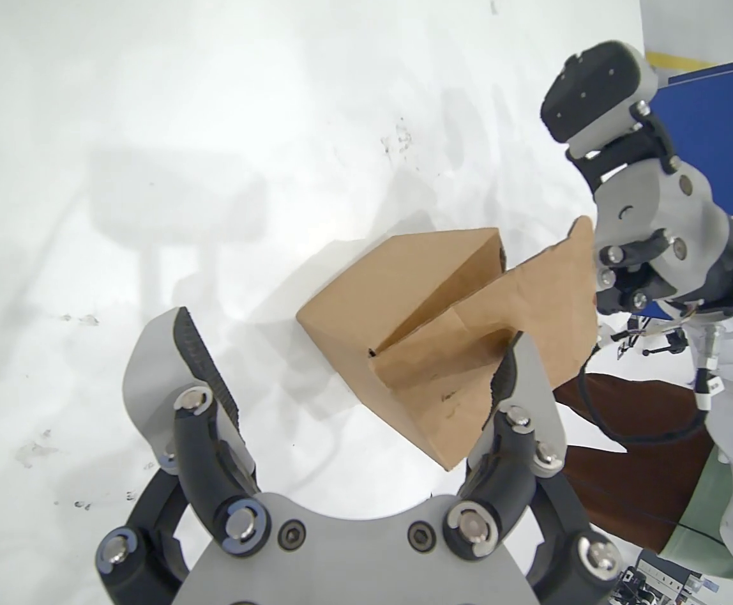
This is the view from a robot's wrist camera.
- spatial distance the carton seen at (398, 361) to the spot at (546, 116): 197 millimeters
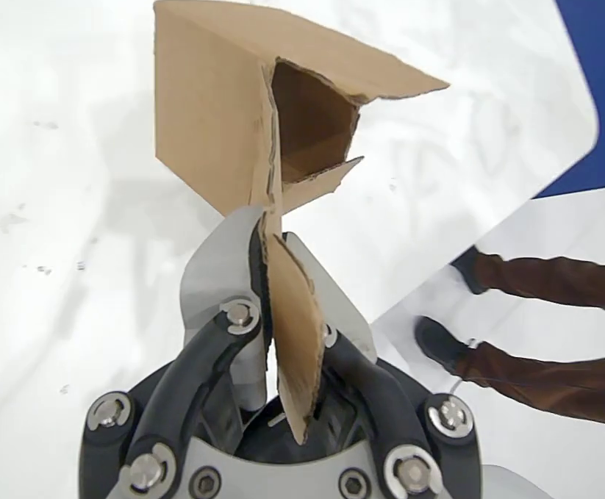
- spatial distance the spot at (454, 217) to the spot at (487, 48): 201 millimeters
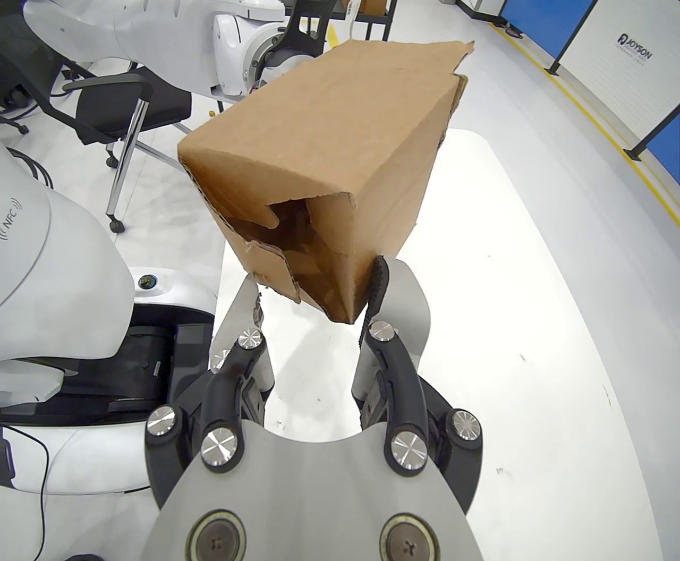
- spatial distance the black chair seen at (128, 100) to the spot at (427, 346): 1189 millimeters
